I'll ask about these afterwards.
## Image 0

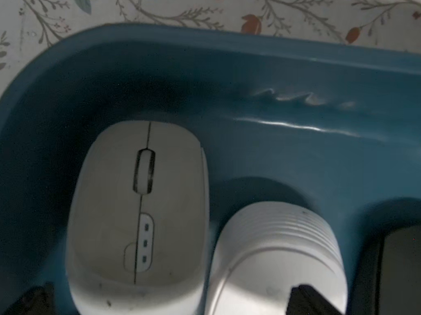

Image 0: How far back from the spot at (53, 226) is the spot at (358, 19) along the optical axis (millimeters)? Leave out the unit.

29

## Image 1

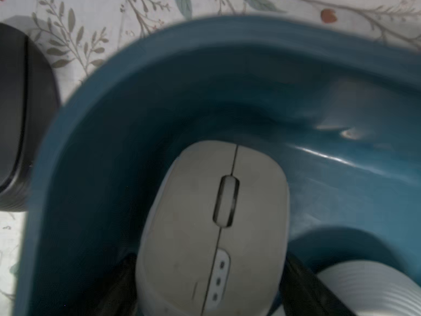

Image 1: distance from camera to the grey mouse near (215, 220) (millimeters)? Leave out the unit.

74

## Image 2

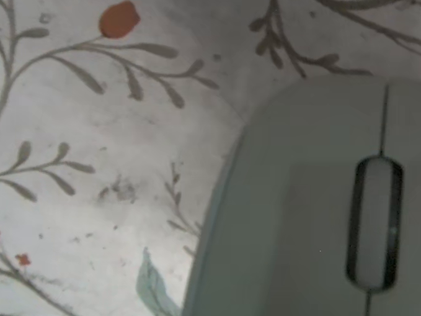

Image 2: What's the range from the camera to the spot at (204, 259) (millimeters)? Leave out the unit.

76

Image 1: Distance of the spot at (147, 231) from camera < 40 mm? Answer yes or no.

no

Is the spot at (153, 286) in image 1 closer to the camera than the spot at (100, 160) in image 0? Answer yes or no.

yes

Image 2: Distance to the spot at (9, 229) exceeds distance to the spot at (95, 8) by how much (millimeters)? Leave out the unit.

34

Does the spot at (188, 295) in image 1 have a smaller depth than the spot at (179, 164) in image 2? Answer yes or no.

yes

